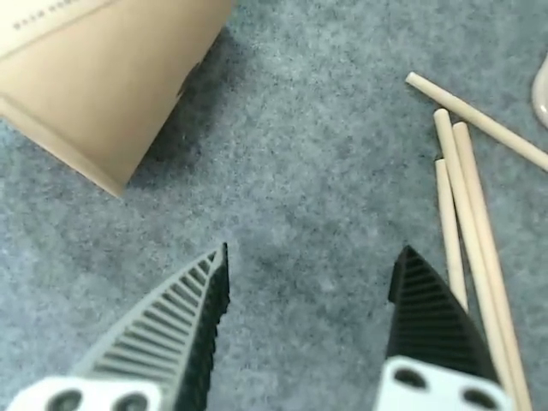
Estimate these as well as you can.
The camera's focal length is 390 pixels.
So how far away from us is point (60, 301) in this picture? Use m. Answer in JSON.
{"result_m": 0.155}
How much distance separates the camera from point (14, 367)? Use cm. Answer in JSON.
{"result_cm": 15.3}
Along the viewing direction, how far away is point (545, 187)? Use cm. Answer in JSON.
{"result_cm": 16.2}
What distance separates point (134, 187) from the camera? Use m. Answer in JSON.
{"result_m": 0.157}
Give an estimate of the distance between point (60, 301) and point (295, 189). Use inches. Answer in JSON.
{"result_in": 4.1}
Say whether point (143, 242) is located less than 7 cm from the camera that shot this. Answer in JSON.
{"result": false}
